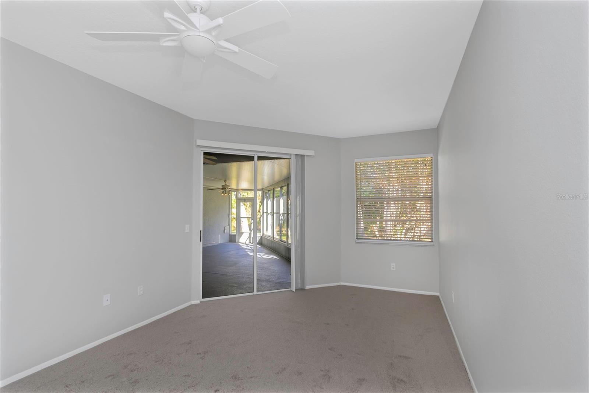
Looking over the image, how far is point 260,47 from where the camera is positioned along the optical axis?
7.91ft

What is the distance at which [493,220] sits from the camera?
1768mm

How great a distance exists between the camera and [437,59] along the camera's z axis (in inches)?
103

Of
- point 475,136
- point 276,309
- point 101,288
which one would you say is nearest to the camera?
point 475,136

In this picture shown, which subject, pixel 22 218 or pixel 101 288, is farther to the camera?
pixel 101 288

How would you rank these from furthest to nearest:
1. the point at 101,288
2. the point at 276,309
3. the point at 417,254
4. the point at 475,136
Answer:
the point at 417,254 > the point at 276,309 > the point at 101,288 > the point at 475,136

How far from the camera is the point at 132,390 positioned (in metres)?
2.24

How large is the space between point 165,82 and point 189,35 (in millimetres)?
1495

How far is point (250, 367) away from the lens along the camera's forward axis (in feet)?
8.39

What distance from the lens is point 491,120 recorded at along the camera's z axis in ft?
5.76

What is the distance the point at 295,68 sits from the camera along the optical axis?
2768 millimetres

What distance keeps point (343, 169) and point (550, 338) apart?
4407 mm

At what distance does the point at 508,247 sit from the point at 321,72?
6.87 feet

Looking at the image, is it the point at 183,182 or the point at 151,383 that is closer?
the point at 151,383

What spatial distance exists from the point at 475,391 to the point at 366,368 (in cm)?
77

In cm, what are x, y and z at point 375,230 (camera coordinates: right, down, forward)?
(135, 56, 514)

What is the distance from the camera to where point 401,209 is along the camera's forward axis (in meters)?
4.97

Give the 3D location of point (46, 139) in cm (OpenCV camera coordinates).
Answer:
(-212, -48, 263)

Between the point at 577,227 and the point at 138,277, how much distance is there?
12.4 ft

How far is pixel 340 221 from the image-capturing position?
212 inches

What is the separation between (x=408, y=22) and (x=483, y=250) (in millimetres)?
1596

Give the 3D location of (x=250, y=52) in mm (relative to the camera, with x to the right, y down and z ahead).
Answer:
(-363, -1185, 2539)

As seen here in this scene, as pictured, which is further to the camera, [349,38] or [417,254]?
[417,254]
